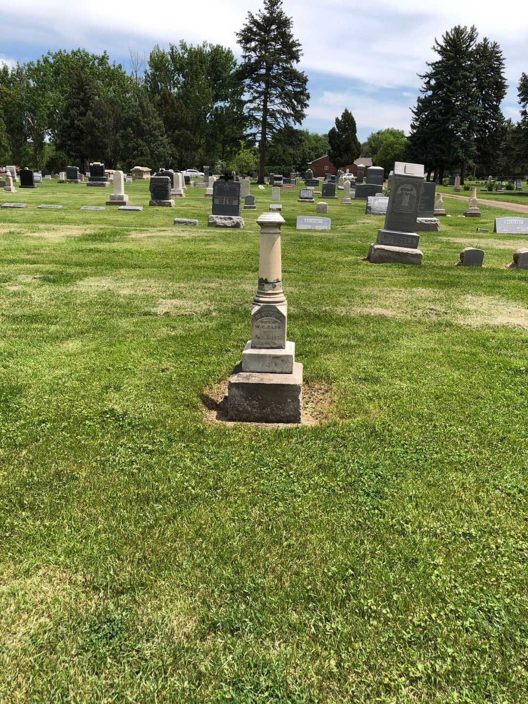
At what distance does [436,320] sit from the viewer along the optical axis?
26.7 ft

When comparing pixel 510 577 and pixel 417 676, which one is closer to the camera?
pixel 417 676

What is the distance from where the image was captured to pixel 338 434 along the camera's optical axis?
14.8ft

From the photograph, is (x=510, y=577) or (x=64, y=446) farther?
(x=64, y=446)

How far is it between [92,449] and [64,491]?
592 millimetres

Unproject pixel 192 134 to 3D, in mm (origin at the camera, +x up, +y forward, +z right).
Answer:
(31742, 73000, -10438)

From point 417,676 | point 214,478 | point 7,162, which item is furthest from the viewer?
point 7,162

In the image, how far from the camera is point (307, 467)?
400 cm

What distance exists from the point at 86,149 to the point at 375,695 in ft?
211

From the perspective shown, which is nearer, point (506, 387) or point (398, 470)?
point (398, 470)

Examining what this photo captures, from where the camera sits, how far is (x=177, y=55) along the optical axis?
250 ft

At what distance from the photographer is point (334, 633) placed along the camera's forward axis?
2.58m

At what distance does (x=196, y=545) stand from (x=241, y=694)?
3.24 feet

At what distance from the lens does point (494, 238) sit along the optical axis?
17906mm

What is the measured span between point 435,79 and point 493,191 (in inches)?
506

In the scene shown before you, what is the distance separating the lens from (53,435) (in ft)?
14.4

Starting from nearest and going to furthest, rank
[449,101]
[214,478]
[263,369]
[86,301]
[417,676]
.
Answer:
[417,676] → [214,478] → [263,369] → [86,301] → [449,101]

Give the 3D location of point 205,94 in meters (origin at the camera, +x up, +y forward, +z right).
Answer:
(38.41, 74.75, -8.79)

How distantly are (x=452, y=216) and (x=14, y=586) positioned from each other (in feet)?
86.4

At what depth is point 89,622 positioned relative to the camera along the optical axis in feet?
8.55

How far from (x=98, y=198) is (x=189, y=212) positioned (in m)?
8.83

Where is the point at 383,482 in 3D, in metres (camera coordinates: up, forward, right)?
(-1.00, 3.83, 0.91)

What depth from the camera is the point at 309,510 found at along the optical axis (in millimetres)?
3498
